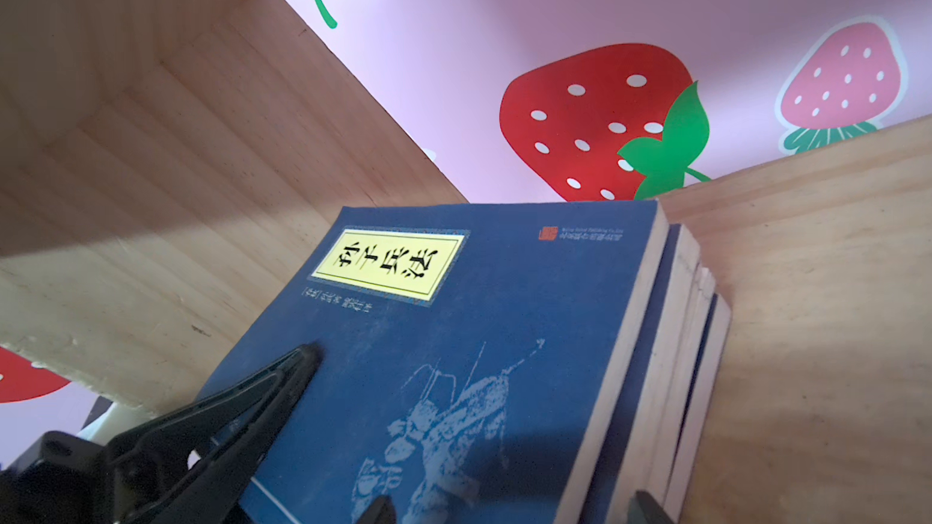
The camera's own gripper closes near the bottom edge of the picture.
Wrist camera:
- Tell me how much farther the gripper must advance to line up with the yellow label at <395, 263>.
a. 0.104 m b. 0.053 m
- a.
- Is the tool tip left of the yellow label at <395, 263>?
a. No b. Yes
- a.
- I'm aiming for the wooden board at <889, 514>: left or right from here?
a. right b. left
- a.
